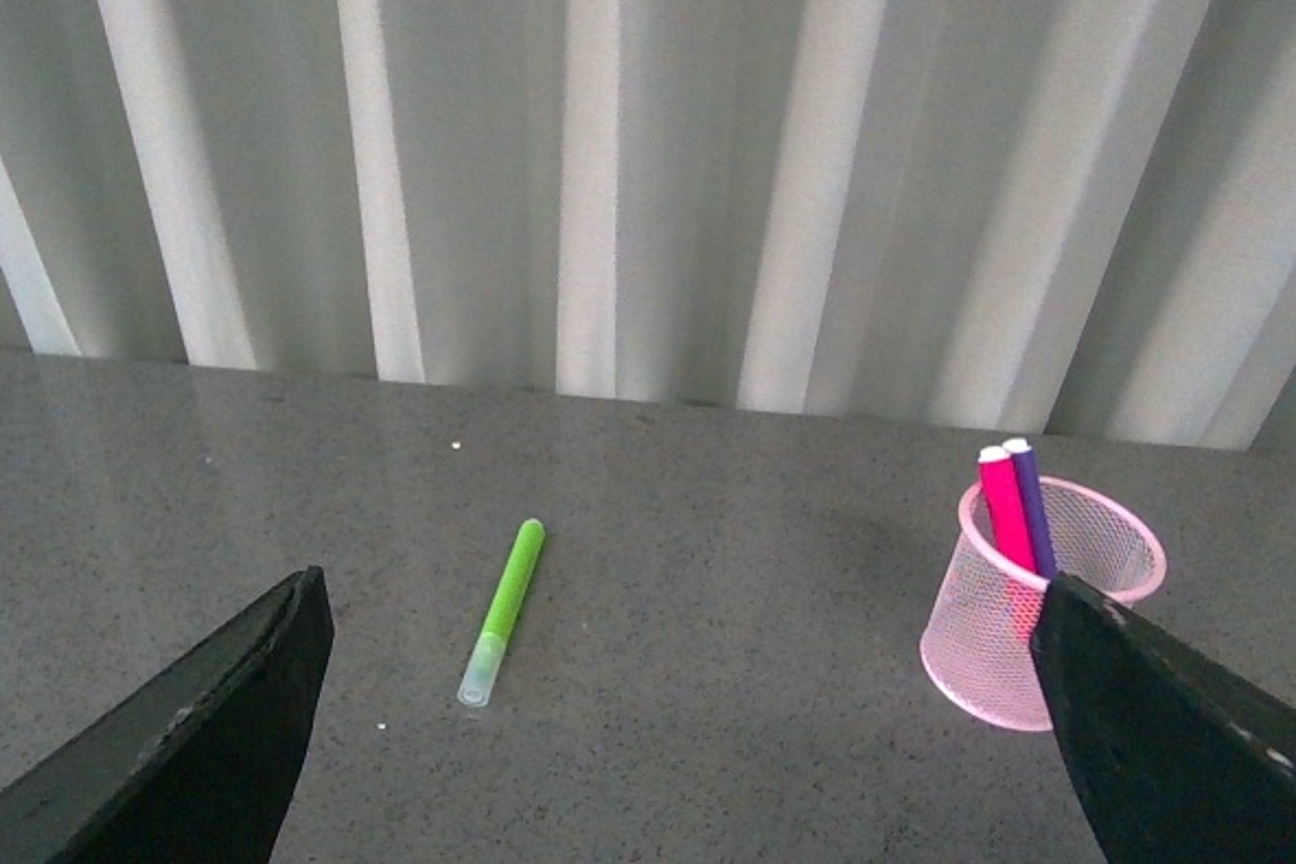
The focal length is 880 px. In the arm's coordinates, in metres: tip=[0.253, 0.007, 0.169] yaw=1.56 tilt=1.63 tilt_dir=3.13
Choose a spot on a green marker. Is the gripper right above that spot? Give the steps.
Green marker: pixel (480, 672)
Going straight down, the gripper lands: below the image
Offset right in the image: about -0.059 m
Offset up in the image: about 0.254 m
Image right, in the arm's axes = (cos(yaw), sin(yaw)) = (cos(1.56), sin(1.56)) = (0.011, 1.000)
Image up, in the arm's axes = (-sin(yaw), cos(yaw)) = (-1.000, 0.011)
Move = offset right * image right + offset up * image up = -0.059 * (0.011, 1.000) + 0.254 * (-1.000, 0.011) = (-0.255, -0.056) m
Target = tip + move = (0.253, 0.007) + (-0.255, -0.056) = (-0.002, -0.049) m
Distance to move = sqrt((-0.255)^2 + (-0.056)^2) = 0.261 m
Lined up (within 0.02 m)? 0.261 >= 0.02, so no
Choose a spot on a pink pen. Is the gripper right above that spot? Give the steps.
Pink pen: pixel (997, 466)
Going straight down, the gripper lands: below the image
Offset right in the image: about 0.189 m
Offset up in the image: about 0.284 m
Image right, in the arm's axes = (cos(yaw), sin(yaw)) = (cos(1.56), sin(1.56)) = (0.011, 1.000)
Image up, in the arm's axes = (-sin(yaw), cos(yaw)) = (-1.000, 0.011)
Move = offset right * image right + offset up * image up = 0.189 * (0.011, 1.000) + 0.284 * (-1.000, 0.011) = (-0.282, 0.192) m
Target = tip + move = (0.253, 0.007) + (-0.282, 0.192) = (-0.029, 0.199) m
Distance to move = sqrt((-0.282)^2 + 0.192^2) = 0.341 m
Lined up (within 0.02 m)? 0.341 >= 0.02, so no
